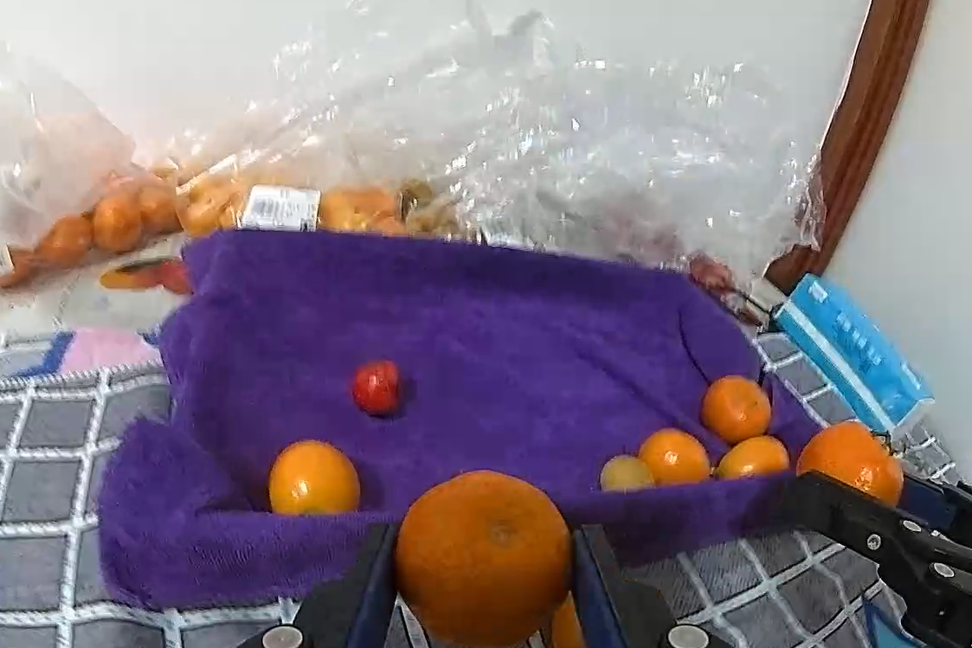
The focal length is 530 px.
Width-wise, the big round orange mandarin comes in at 37 mm.
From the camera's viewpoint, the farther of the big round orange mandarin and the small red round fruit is the small red round fruit.
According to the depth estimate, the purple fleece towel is 312 mm from the camera.
